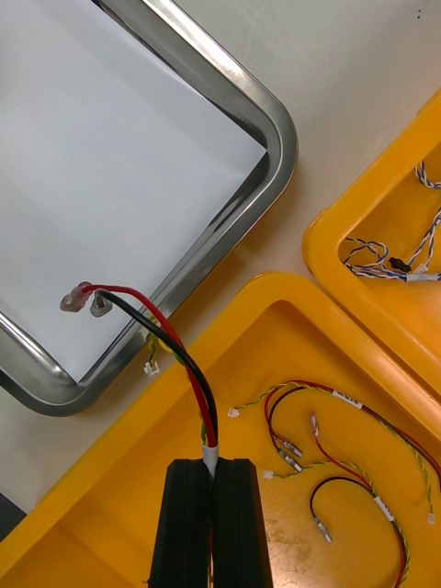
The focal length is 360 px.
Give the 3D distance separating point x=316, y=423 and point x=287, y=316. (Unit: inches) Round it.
3 in.

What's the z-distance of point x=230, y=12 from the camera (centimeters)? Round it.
23 cm.

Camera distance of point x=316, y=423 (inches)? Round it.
10 in.

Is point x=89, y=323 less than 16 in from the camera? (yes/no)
Yes.

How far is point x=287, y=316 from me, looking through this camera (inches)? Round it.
10 in.

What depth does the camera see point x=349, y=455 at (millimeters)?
268 mm.

